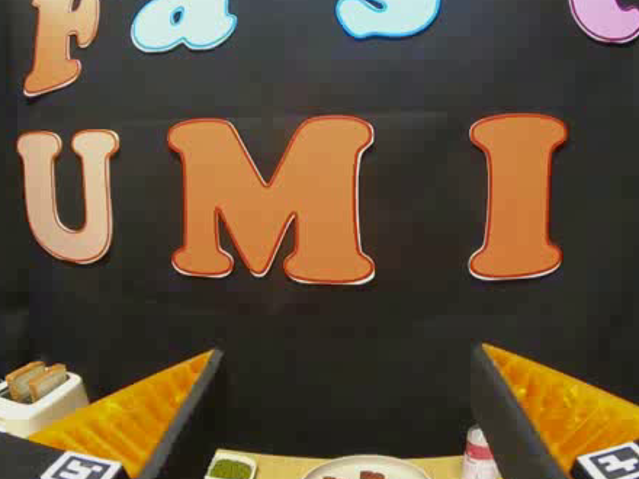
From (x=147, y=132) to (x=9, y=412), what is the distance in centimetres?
60.7

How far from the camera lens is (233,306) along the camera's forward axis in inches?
31.72

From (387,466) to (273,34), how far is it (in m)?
0.847

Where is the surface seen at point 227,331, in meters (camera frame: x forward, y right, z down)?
(0.815, -0.161, 0.190)

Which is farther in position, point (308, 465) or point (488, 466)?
point (308, 465)

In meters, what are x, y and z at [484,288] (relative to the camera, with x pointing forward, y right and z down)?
(0.709, 0.253, 0.094)

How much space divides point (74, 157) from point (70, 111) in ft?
0.362

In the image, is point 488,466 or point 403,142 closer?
point 488,466

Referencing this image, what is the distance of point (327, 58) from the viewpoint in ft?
2.322

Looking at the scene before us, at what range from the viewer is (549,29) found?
0.623m

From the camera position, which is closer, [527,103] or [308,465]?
[527,103]

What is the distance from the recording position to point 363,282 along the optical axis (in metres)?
0.747

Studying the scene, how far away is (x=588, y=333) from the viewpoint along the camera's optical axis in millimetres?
684

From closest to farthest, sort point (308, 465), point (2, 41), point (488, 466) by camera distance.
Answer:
point (488, 466), point (308, 465), point (2, 41)

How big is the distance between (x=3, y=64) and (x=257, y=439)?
1.079 m

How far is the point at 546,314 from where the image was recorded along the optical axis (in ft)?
2.279

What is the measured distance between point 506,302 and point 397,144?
334 mm

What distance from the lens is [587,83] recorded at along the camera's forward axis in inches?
24.60

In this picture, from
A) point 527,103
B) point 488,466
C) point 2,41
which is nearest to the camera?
point 488,466

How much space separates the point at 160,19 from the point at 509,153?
67.9 centimetres

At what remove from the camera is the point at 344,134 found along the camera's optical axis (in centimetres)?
71.2

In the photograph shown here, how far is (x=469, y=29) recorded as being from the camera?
0.652 metres

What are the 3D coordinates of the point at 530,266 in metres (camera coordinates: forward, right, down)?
(0.688, 0.324, 0.058)
